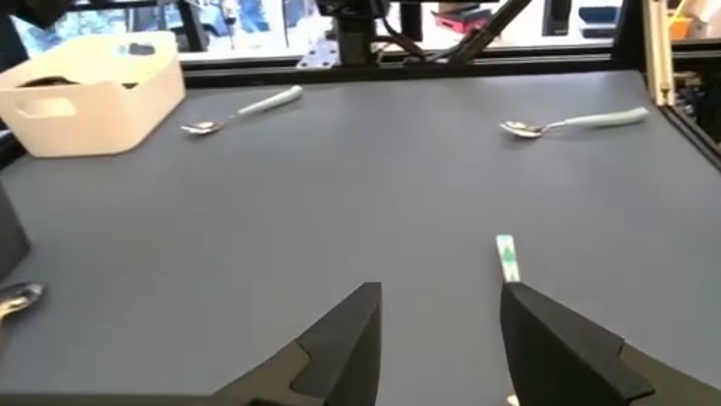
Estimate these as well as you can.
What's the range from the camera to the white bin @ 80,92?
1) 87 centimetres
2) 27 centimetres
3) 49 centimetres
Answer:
3
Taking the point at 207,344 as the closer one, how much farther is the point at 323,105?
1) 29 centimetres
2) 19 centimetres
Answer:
1
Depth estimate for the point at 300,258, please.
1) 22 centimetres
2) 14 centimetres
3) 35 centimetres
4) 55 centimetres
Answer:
3
